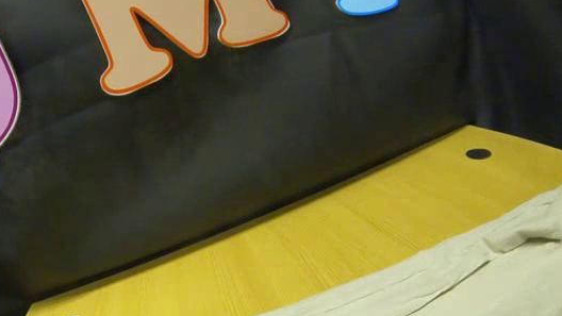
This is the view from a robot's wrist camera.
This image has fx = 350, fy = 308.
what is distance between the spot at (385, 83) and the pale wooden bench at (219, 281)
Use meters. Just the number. 0.523
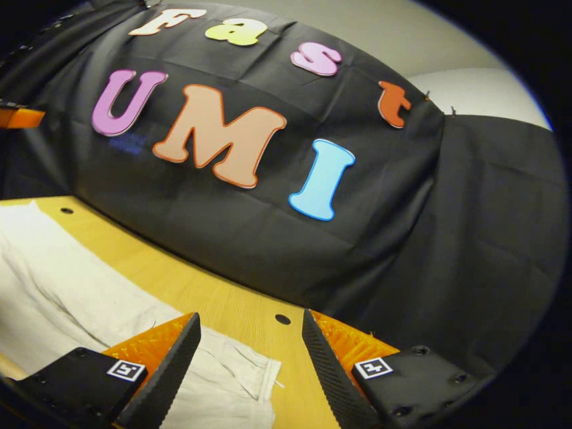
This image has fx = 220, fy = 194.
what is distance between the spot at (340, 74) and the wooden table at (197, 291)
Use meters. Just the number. 0.998
